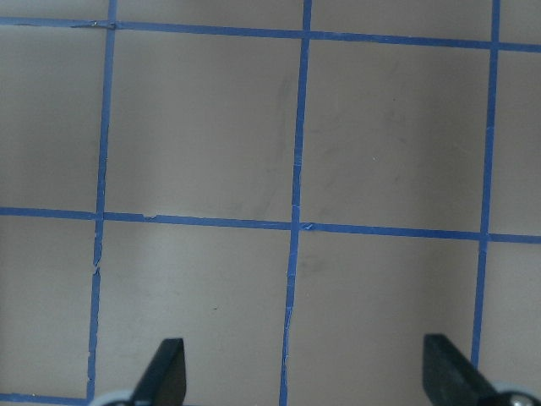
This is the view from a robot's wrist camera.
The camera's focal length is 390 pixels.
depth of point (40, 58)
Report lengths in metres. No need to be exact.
0.49m
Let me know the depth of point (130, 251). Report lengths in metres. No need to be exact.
0.49m
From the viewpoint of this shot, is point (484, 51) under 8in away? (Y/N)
N
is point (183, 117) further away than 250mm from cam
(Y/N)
Y
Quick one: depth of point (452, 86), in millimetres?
490mm
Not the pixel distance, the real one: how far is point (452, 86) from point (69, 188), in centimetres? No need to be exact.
50cm
